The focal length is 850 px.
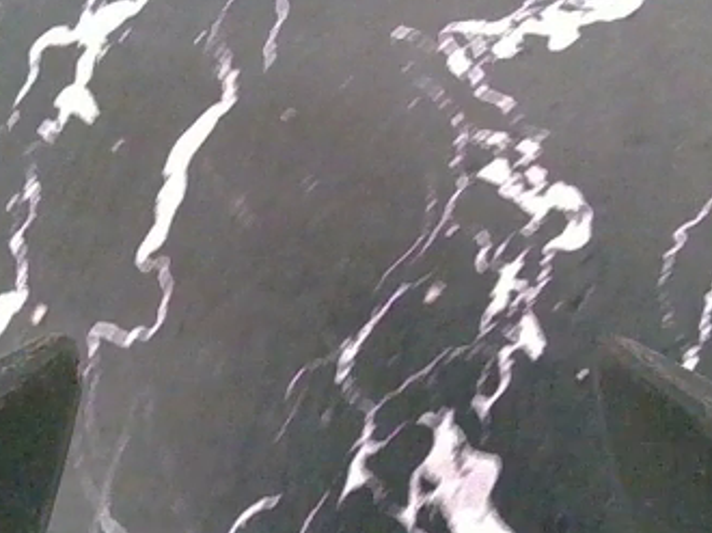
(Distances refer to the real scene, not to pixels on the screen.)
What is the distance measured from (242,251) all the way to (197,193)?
2.1 centimetres

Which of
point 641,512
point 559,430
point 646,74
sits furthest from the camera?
point 646,74

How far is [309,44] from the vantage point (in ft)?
0.761

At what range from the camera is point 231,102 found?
22.8 cm

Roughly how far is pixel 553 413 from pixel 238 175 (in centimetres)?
9.8

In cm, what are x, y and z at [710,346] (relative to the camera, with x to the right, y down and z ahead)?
(8.1, 1.8, 19.4)

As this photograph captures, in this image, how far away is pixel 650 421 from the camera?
126 mm

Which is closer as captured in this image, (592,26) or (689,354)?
(689,354)

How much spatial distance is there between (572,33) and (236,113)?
0.093m

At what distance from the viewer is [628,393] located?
0.446 ft

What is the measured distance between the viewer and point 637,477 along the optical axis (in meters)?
0.132

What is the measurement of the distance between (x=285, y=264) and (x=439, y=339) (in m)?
0.042

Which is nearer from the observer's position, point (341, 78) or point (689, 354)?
point (689, 354)

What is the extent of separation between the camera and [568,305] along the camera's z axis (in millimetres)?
200

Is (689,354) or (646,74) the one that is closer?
(689,354)

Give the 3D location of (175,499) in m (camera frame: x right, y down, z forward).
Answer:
(-0.041, 0.053, 0.193)

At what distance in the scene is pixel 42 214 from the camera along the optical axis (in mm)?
221

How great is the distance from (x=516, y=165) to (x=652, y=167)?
33 mm

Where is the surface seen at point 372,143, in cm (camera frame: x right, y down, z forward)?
(0.4, -3.2, 22.0)

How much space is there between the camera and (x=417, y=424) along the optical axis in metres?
0.194

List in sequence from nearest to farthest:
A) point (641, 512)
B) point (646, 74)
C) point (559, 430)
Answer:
point (641, 512)
point (559, 430)
point (646, 74)

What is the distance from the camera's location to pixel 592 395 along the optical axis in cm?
19.3
